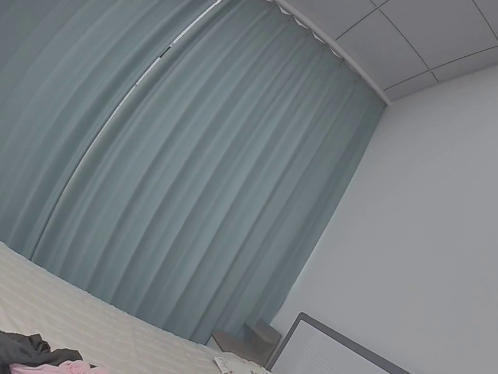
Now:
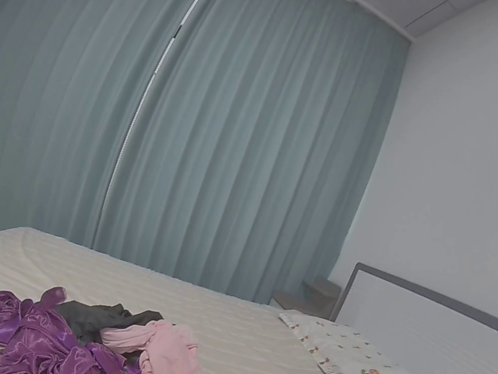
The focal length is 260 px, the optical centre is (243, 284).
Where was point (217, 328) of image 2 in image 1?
[144, 368]
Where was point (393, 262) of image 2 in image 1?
[335, 317]
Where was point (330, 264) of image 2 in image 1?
[274, 310]
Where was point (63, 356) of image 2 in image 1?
out of view
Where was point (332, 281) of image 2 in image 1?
[273, 327]
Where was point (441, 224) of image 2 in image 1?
[386, 286]
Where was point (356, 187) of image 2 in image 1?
[310, 237]
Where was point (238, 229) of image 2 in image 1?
[185, 263]
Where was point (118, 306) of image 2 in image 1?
[36, 337]
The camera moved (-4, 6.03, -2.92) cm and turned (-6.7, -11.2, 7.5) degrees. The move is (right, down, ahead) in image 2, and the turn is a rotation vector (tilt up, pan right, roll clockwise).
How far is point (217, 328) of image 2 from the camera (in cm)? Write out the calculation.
Match in image 1: (144, 368)
Lens distortion: too large to triangulate
Estimated depth ≈ 98.3 cm
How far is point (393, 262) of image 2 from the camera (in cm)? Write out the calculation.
Match in image 1: (335, 317)
Lens distortion: too large to triangulate
Estimated depth ≈ 130.6 cm
